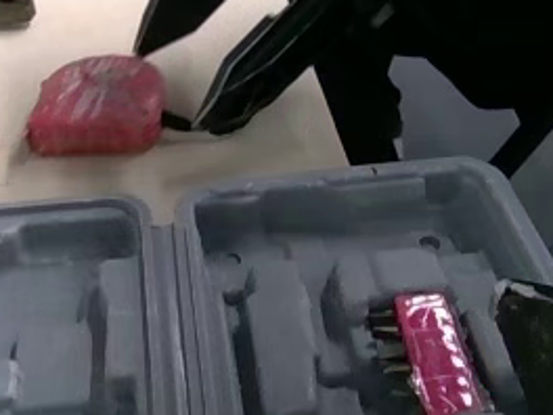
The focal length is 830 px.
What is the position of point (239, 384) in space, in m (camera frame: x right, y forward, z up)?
(-0.011, 0.247, -0.053)

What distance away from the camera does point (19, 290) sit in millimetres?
280

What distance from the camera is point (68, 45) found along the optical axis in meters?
0.418

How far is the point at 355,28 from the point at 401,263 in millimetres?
101

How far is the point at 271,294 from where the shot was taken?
0.880 feet

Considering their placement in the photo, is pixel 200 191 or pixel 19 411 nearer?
pixel 19 411

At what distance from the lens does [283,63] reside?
0.326 m

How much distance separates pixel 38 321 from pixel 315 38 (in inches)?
5.90

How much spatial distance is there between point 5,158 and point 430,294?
19.2 centimetres

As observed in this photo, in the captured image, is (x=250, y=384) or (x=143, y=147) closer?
(x=250, y=384)

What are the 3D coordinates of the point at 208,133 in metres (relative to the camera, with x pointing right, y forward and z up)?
(-0.030, 0.360, 0.032)

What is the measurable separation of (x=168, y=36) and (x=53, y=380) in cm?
19.2

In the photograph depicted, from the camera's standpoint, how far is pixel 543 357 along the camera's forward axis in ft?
0.319

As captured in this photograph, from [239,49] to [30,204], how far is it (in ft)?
0.342

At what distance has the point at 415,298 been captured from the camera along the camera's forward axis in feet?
0.866

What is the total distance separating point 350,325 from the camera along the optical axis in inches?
10.40

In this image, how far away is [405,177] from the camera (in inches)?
12.02

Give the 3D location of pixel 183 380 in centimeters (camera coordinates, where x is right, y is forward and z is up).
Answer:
(-2.7, 23.6, -5.0)

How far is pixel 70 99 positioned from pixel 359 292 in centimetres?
16.1

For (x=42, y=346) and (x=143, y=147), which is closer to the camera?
(x=42, y=346)

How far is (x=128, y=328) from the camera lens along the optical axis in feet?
0.836
